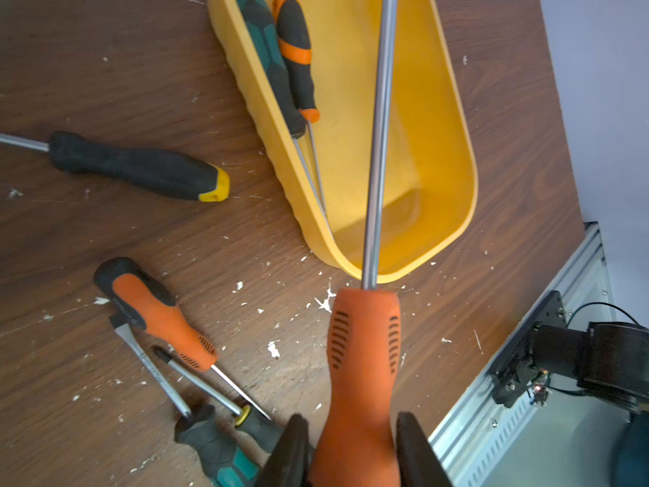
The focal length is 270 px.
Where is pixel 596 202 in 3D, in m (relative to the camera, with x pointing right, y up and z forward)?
(0.517, 0.073, 0.476)

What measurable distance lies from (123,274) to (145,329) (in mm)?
34

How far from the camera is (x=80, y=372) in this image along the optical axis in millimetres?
174

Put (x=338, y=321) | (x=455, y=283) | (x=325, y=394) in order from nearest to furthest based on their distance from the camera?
(x=338, y=321) < (x=325, y=394) < (x=455, y=283)

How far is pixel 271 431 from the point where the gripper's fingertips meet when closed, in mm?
146

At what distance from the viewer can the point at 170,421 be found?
0.192 metres

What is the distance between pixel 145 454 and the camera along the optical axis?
0.185m

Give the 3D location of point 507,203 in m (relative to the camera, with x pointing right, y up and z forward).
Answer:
(0.263, 0.053, 0.371)

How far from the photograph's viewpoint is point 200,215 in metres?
0.205

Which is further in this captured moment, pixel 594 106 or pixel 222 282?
pixel 594 106

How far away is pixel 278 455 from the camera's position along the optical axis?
0.229 feet

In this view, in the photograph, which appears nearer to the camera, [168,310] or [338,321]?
[338,321]

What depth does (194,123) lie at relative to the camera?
0.206 m

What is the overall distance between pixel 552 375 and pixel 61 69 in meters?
0.605

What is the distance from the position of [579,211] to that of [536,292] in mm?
204

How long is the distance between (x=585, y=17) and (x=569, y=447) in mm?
676

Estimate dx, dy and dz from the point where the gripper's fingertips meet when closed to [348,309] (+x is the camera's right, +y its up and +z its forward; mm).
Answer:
(-3, 40, -18)

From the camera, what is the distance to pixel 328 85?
25.0cm

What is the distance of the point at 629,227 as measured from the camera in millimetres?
456

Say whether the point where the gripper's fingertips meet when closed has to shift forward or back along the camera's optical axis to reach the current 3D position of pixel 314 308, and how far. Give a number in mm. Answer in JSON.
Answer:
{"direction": "forward", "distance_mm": 147}

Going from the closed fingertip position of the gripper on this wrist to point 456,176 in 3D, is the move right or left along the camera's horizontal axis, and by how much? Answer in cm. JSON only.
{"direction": "right", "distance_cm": 11.4}

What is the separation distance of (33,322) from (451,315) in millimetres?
352

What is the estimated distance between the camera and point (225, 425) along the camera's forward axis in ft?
0.677

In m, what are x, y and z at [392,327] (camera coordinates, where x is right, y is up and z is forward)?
(0.019, -0.022, 0.072)

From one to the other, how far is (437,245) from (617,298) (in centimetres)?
61.7

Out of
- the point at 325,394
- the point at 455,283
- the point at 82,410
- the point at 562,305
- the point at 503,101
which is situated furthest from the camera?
the point at 562,305
